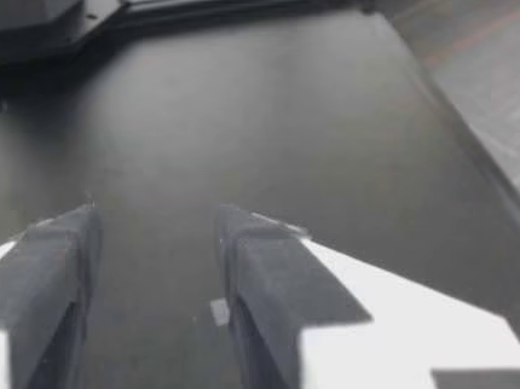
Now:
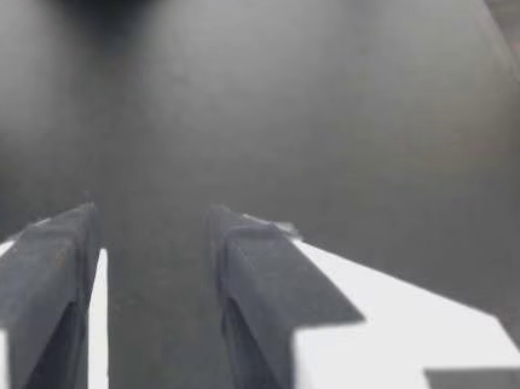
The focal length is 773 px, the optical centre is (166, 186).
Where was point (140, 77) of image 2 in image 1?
[79, 175]
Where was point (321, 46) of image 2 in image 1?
[247, 108]
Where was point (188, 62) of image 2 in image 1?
[122, 150]
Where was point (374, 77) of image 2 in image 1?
[303, 129]
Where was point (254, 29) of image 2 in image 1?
[181, 104]
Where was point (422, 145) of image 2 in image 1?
[359, 186]
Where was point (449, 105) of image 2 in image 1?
[378, 141]
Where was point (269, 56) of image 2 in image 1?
[199, 128]
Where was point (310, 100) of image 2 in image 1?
[245, 164]
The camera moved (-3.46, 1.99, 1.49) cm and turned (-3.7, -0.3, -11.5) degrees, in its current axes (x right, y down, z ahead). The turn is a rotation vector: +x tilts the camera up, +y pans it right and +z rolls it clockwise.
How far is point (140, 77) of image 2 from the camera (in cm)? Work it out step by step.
Same point in image 1: (79, 175)
Lens distortion: small
Without the rotation = (79, 175) rotated by (3.7, 0.3, 11.5) degrees = (92, 109)
Shift in x = 92 - 140 = -48 px
Pixels from centre = 92 - 166 = -74 px
Depth = (focal length * move right - pixels from centre * move ahead) / shift = (773 * (-3.46) - (-74) * 1.49) / (-48) = (-2674.58 - (-110.26)) / (-48) = -2564.32 / (-48) = 53.4 cm
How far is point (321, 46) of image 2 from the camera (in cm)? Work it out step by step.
Same point in image 1: (247, 108)
Lens distortion: small
Without the rotation = (247, 108) rotated by (3.7, 0.3, 11.5) degrees = (271, 76)
Shift in x = 271 - 321 = -50 px
Pixels from centre = 271 - 166 = 105 px
Depth = (focal length * move right - pixels from centre * move ahead) / shift = (773 * (-3.46) - 105 * 1.49) / (-50) = (-2674.58 - 156.45) / (-50) = -2831.03 / (-50) = 56.6 cm
